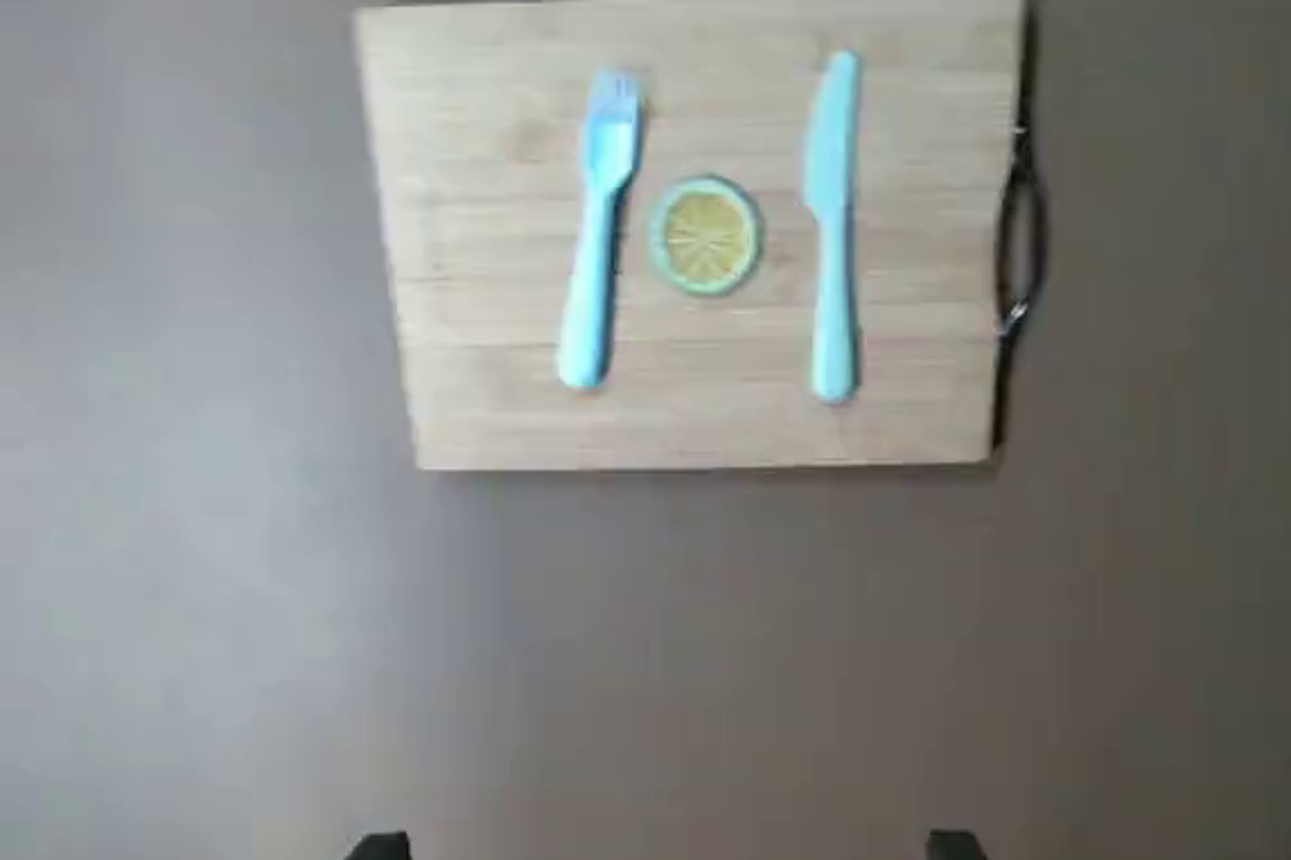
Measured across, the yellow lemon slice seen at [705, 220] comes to 58 millimetres.
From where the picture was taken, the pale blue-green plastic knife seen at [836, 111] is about 449 millimetres away.
